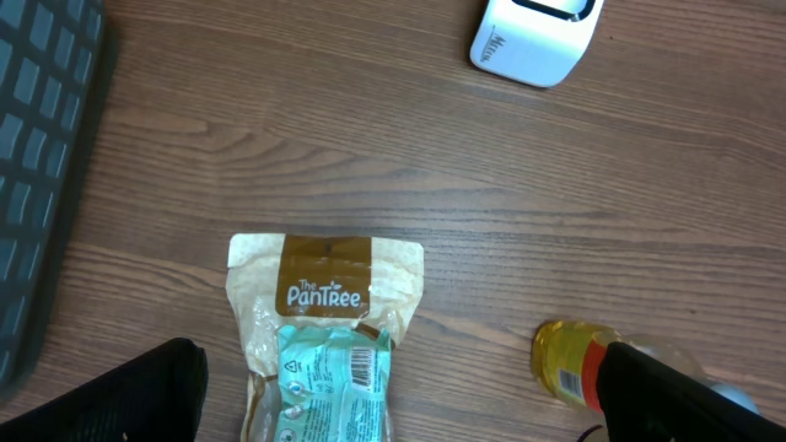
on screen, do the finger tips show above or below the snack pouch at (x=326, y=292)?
below

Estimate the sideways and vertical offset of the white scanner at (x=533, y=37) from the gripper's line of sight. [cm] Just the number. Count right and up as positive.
[+11.4, +6.5]

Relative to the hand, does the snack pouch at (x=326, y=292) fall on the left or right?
left

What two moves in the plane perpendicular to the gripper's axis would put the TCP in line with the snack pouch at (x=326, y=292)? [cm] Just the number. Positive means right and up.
[-5.0, -10.5]

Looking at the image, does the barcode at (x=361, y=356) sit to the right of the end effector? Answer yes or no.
no

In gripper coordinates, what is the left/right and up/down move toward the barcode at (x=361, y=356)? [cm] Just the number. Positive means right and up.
[-2.1, -12.9]

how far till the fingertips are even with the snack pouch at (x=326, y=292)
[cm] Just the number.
17.2

